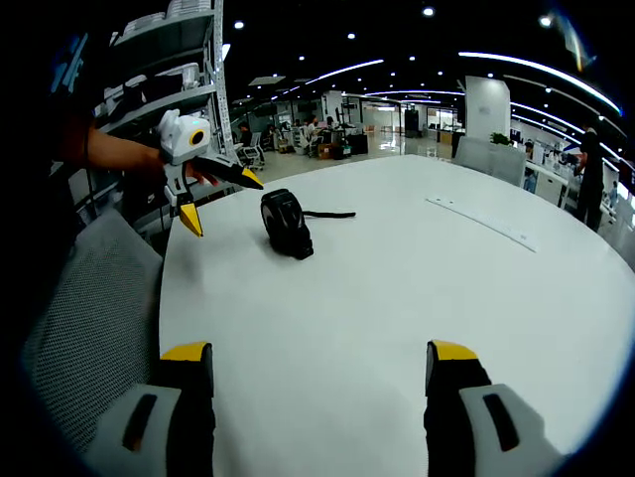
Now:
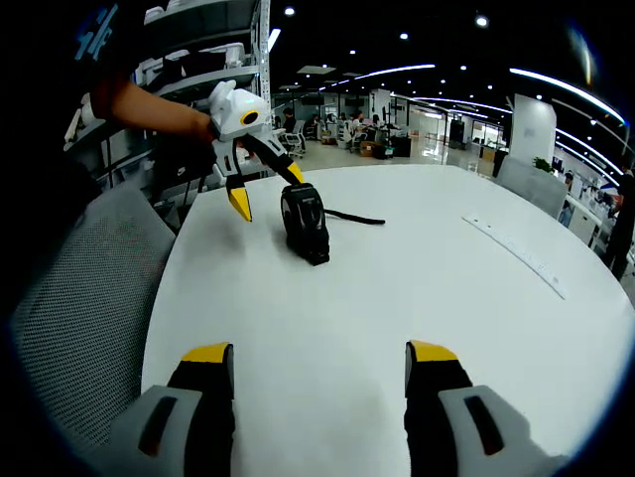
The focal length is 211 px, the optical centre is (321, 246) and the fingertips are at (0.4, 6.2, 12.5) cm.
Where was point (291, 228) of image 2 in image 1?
[273, 230]
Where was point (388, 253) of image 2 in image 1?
[364, 240]
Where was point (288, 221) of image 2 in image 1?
[270, 224]
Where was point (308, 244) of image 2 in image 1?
[292, 242]
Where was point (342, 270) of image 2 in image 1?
[326, 261]
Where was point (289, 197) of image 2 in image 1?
[269, 203]
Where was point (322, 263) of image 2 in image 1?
[308, 256]
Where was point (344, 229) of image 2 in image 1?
[320, 226]
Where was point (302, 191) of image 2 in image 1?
[280, 196]
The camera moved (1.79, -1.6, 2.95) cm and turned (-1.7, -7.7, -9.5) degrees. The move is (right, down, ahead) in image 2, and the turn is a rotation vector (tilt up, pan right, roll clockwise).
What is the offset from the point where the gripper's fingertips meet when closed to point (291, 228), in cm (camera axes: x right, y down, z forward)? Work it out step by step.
Match in image 1: (273, 230)
Lens distortion: small
With the camera's turn undone = (273, 230) rotated by (1.7, 7.7, 9.5) degrees = (306, 219)
Shift in x = 306 - 291 = 15 px
Pixels from centre = 306 - 321 = -15 px
Depth = (focal length * move right - pixels from centre * move ahead) / shift = (211 * 1.79 - (-15) * 2.95) / 15 = (377.69 - (-44.25)) / 15 = 421.94 / 15 = 28.1 cm
Right of the camera = (x - centre x) * depth / focal length = (291 - 321) * 28.1 / 211 = -4.0 cm
Down from the camera = (y - centre y) * depth / focal length = (228 - 246) * 28.1 / 211 = -2.4 cm
Offset = (right, down, depth) - fingertips = (-4.0, -2.4, 28.1) - (0.4, 6.2, 12.5) = (-4.4, -8.6, 15.6) cm
If I closed now, would that point be between the fingertips? no
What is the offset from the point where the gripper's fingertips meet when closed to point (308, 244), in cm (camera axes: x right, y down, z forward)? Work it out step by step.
Match in image 1: (292, 242)
Lens distortion: small
With the camera's turn undone = (292, 242) rotated by (1.7, 7.7, 9.5) degrees = (322, 233)
Shift in x = 322 - 308 = 14 px
Pixels from centre = 322 - 321 = 1 px
Depth = (focal length * move right - pixels from centre * move ahead) / shift = (211 * 1.79 - 1 * 2.95) / 14 = (377.69 - 2.95) / 14 = 374.74 / 14 = 26.8 cm
Right of the camera = (x - centre x) * depth / focal length = (308 - 321) * 26.8 / 211 = -1.7 cm
Down from the camera = (y - centre y) * depth / focal length = (244 - 246) * 26.8 / 211 = -0.3 cm
Offset = (right, down, depth) - fingertips = (-1.7, -0.3, 26.8) - (0.4, 6.2, 12.5) = (-2.1, -6.5, 14.3) cm
If I closed now, would that point be between the fingertips? no
